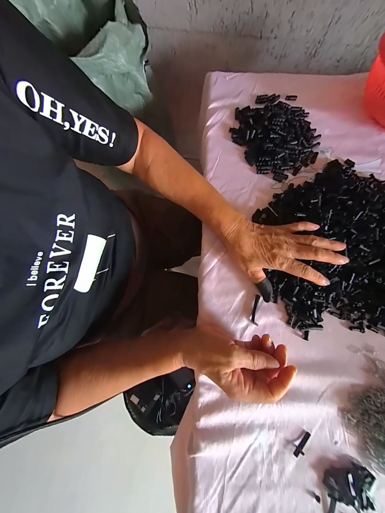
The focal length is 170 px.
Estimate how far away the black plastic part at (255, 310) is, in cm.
28.6
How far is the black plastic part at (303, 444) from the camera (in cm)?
24.0
